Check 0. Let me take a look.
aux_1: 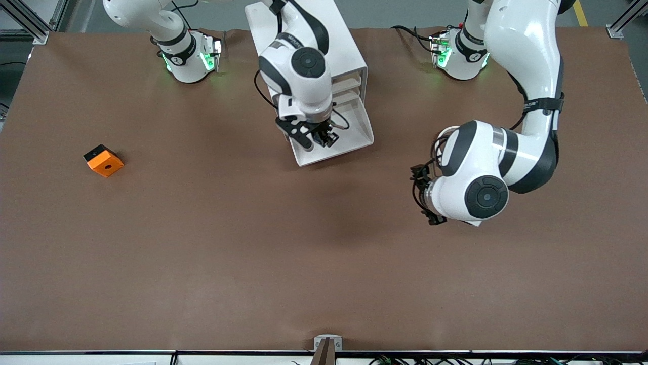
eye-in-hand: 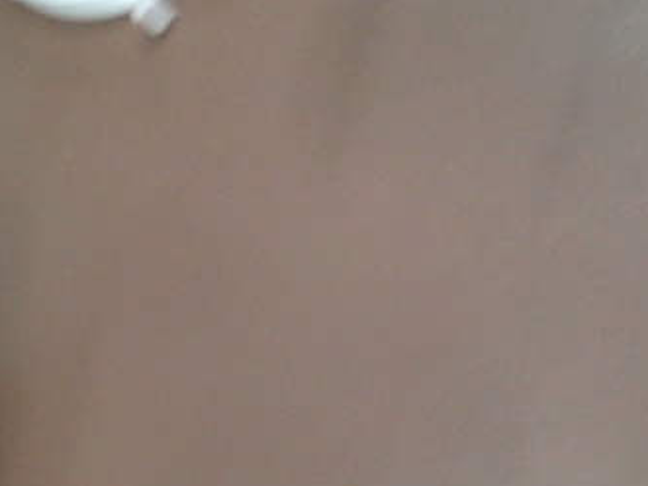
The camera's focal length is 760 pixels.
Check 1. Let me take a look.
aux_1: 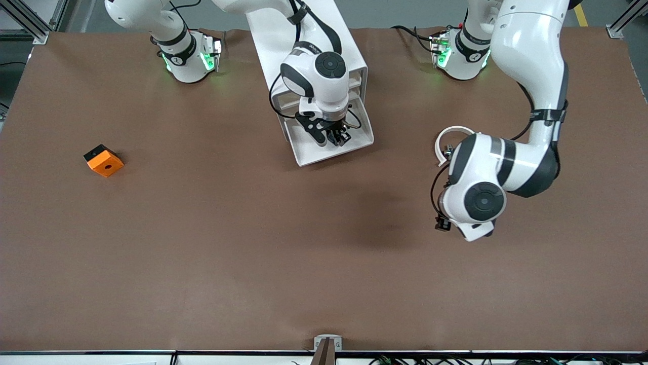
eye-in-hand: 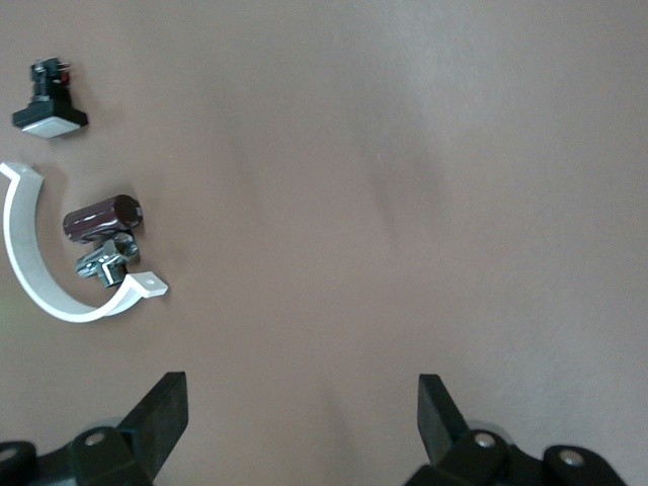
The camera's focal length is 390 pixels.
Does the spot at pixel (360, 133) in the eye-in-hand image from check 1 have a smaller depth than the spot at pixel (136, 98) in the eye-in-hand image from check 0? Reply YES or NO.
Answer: YES
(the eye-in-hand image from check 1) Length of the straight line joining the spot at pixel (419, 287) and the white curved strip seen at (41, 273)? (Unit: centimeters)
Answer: 35.7 cm
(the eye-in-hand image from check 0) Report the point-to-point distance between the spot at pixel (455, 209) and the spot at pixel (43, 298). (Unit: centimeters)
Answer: 22.3 cm
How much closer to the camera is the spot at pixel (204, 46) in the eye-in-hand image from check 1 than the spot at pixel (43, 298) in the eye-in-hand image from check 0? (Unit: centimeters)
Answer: 9.5 cm
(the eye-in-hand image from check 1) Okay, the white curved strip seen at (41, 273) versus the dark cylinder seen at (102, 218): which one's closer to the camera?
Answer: The dark cylinder
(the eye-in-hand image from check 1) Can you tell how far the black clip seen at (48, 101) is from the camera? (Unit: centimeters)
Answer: 32.7 cm
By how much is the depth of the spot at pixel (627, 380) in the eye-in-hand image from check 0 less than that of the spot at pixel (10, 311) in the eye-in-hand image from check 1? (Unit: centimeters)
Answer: 8.1 cm
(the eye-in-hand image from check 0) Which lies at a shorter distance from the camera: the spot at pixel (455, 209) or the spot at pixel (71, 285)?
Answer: The spot at pixel (455, 209)
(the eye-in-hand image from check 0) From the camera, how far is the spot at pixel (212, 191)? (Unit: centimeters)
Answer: 37.7 cm
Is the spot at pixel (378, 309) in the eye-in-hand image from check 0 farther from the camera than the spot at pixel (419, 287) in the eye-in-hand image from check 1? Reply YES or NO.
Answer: YES
